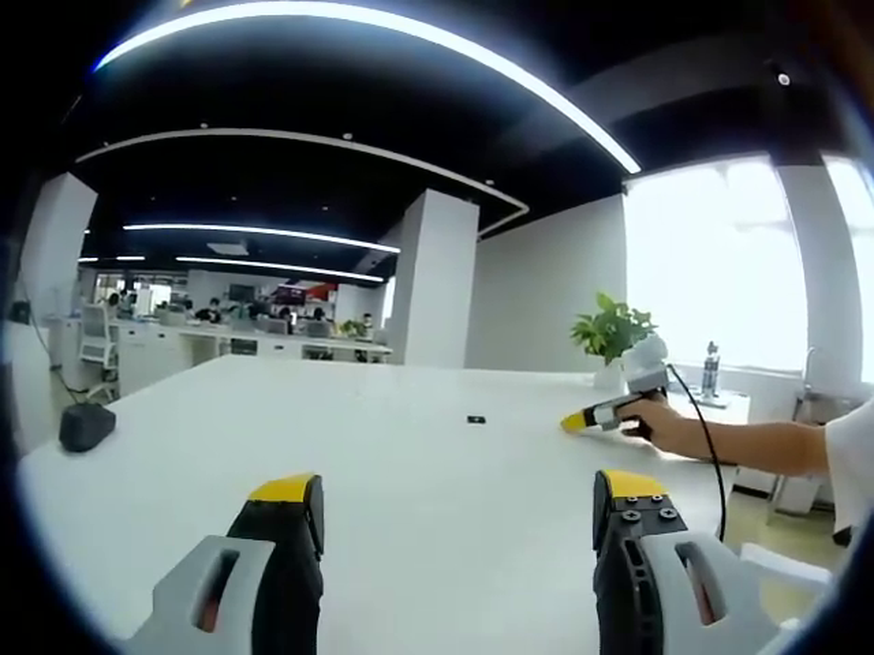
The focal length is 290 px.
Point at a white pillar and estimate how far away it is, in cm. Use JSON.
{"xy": [439, 235], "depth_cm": 300.9}
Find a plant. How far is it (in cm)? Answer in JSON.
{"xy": [608, 333], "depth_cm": 96.6}
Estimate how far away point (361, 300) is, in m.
5.426
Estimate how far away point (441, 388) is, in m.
0.761
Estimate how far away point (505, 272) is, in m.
3.683
